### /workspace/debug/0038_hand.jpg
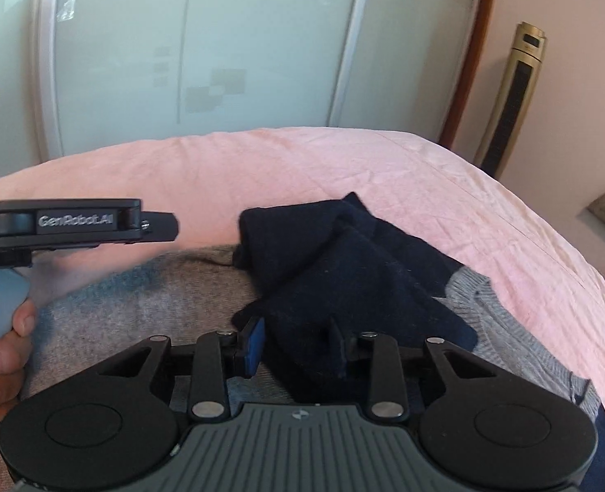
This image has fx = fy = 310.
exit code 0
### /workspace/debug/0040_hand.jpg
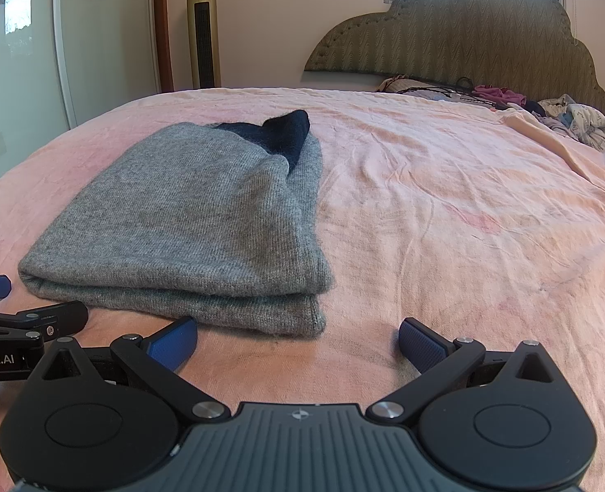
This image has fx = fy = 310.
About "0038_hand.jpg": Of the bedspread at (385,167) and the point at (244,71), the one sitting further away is the point at (244,71).
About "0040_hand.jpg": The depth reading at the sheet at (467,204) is 24.2 centimetres.
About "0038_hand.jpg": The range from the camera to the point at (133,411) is 5.0 centimetres.
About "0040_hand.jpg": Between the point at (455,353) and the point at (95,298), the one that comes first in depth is the point at (455,353).
